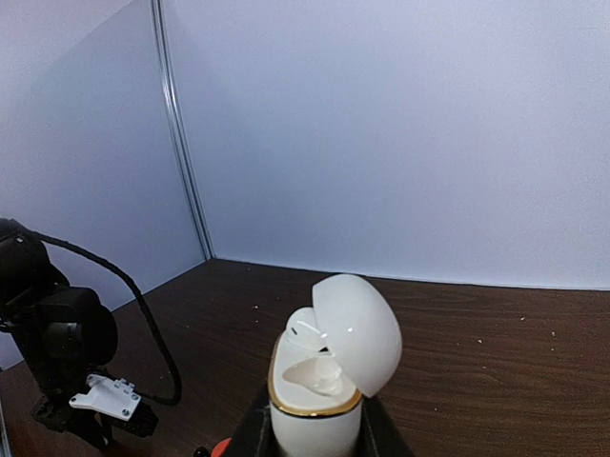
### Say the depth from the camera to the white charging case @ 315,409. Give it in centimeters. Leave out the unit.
6.3

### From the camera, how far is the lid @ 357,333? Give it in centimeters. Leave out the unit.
6.7

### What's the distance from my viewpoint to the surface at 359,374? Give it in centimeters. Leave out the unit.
6.4

